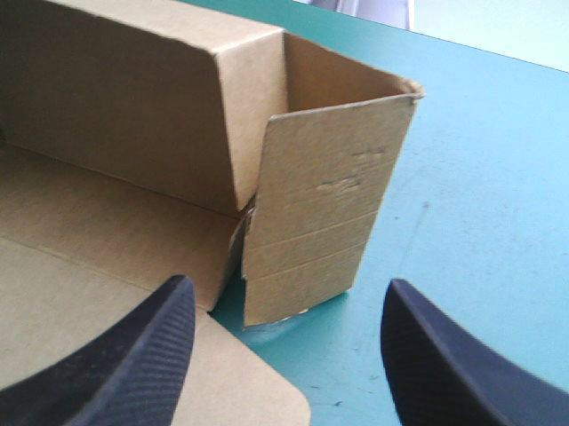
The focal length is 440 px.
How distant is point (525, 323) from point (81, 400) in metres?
0.38

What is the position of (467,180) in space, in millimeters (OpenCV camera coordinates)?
(195, -13, 470)

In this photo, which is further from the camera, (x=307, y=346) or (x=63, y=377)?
(x=307, y=346)

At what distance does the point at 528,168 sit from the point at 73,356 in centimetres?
51.8

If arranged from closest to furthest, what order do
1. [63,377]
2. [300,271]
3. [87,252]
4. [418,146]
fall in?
[63,377] → [300,271] → [87,252] → [418,146]

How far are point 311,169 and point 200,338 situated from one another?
0.16 meters

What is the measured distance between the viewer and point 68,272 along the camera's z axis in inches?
13.99

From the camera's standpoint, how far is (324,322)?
348 mm

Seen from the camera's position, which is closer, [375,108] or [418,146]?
[375,108]

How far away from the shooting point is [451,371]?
3.06 inches

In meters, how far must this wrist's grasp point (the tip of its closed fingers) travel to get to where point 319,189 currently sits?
0.14

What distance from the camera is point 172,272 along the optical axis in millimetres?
362

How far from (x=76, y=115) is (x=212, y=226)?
0.495 ft

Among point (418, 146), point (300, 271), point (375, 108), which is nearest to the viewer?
point (375, 108)

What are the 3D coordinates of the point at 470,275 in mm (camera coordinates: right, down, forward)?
(165, 73, 389)

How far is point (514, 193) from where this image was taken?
1.517ft

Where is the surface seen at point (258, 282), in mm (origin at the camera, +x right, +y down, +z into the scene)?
(-17, 60, 291)

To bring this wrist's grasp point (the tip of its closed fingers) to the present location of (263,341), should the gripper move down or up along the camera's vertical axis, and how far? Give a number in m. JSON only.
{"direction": "down", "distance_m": 0.081}

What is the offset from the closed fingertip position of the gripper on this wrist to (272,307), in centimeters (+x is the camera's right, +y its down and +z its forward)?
(-1.0, 5.3, 20.2)

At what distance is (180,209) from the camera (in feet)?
1.33

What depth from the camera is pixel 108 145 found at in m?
0.39

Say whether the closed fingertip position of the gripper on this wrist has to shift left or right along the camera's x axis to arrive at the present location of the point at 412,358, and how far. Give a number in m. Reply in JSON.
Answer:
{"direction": "right", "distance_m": 0.027}

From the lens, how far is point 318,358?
0.33 m

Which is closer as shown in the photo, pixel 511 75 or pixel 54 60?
pixel 54 60

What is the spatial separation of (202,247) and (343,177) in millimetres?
172

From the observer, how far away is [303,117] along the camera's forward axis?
213 millimetres

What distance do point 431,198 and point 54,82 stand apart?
36.2 cm
